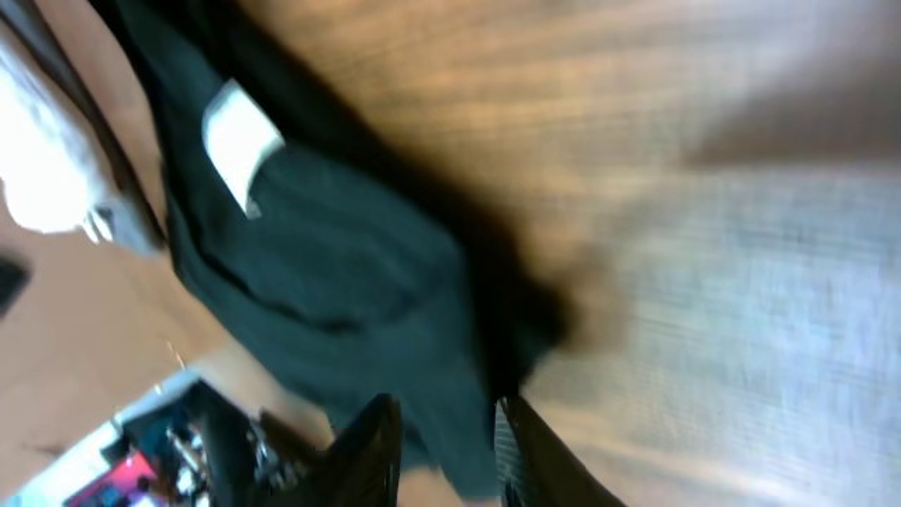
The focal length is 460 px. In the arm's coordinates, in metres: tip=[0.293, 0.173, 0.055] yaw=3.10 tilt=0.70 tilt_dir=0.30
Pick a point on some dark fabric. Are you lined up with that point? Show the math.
Dark fabric: pixel (368, 307)
Where the gripper would land if lowered straight down: (585, 263)
Offset right in the picture ≈ -0.060 m
Offset up in the picture ≈ -0.029 m
Picture right, in the arm's axes = (cos(yaw), sin(yaw)) = (cos(3.10), sin(3.10)) = (-0.999, 0.042)
Picture up, in the arm's axes = (-sin(yaw), cos(yaw)) = (-0.042, -0.999)
Move = offset right · picture right + offset up · picture up = -0.060 · (-0.999, 0.042) + (-0.029) · (-0.042, -0.999) = (0.061, 0.026) m
New position = tip + move = (0.293, 0.173) + (0.061, 0.026) = (0.354, 0.199) m
Length of the move = √(0.061² + 0.026²) = 0.066 m
Lined up (within 0.02 m)? 0.066 ≥ 0.02, so no
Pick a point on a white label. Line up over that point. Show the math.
White label: pixel (242, 138)
Where the gripper would land if lowered straight down: (585, 263)
Offset right in the picture ≈ -0.113 m
Offset up in the picture ≈ 0.021 m
Picture right, in the arm's axes = (cos(yaw), sin(yaw)) = (cos(3.10), sin(3.10)) = (-0.999, 0.042)
Picture up, in the arm's axes = (-sin(yaw), cos(yaw)) = (-0.042, -0.999)
Move = offset right · picture right + offset up · picture up = -0.113 · (-0.999, 0.042) + 0.021 · (-0.042, -0.999) = (0.112, -0.026) m
New position = tip + move = (0.293, 0.173) + (0.112, -0.026) = (0.405, 0.147) m
Length of the move = √(0.112² + (-0.026)²) = 0.115 m
Lined up before moving (within 0.02 m)? 0.115 ≥ 0.02, so no
